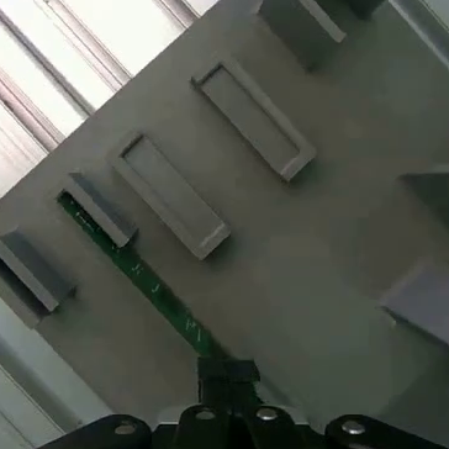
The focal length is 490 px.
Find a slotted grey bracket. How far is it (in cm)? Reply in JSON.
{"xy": [225, 84], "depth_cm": 19.9}
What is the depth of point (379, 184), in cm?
20.9
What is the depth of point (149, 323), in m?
0.209
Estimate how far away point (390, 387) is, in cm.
21.3
